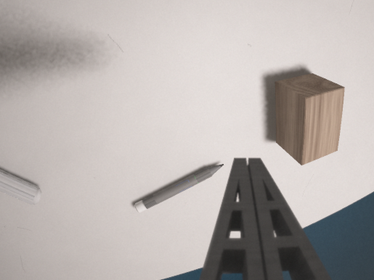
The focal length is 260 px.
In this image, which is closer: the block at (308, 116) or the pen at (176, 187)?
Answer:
block
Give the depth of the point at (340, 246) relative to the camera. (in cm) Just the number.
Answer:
196.4
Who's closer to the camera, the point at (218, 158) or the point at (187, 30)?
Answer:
point at (187, 30)
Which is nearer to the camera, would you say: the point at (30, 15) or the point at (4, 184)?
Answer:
point at (30, 15)
